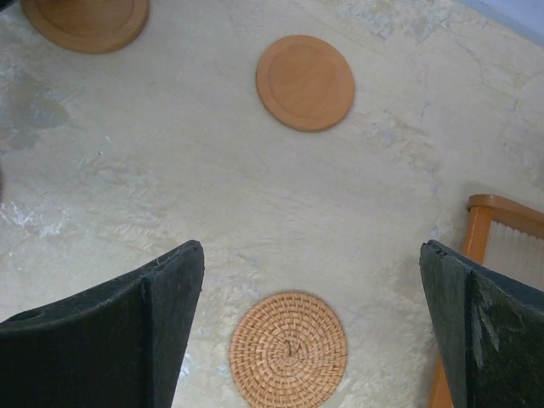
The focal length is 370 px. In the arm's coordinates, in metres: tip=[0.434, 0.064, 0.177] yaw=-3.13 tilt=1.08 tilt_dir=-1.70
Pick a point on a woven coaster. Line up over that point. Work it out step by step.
Woven coaster: pixel (286, 353)
Where the gripper would land: (263, 260)
Error right in the picture ≈ 0.020 m
Error up in the picture ≈ -0.075 m
Picture right, in the arm's axes = (cos(yaw), sin(yaw)) = (cos(-3.13), sin(-3.13)) = (-1.000, -0.012)
Picture up, in the arm's axes = (-sin(yaw), cos(yaw)) = (0.012, -1.000)
Move = error right × picture right + error up × picture up = 0.020 × (-1.000, -0.012) + (-0.075) × (0.012, -1.000) = (-0.021, 0.075) m
Target = tip + move = (0.434, 0.064) + (-0.021, 0.075) = (0.413, 0.139) m
Length of the move = √((-0.021)² + 0.075²) = 0.078 m
Already lined up (within 0.02 m)? 0.078 ≥ 0.02, so no
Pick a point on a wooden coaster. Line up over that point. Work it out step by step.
Wooden coaster: pixel (304, 76)
Where the gripper would land: (263, 260)
Error right in the picture ≈ 0.032 m
Error up in the picture ≈ 0.163 m
Picture right, in the arm's axes = (cos(yaw), sin(yaw)) = (cos(-3.13), sin(-3.13)) = (-1.000, -0.012)
Picture up, in the arm's axes = (-sin(yaw), cos(yaw)) = (0.012, -1.000)
Move = error right × picture right + error up × picture up = 0.032 × (-1.000, -0.012) + 0.163 × (0.012, -1.000) = (-0.030, -0.163) m
Target = tip + move = (0.434, 0.064) + (-0.030, -0.163) = (0.404, -0.099) m
Length of the move = √((-0.030)² + (-0.163)²) = 0.166 m
Already lined up (within 0.02 m)? 0.166 ≥ 0.02, so no
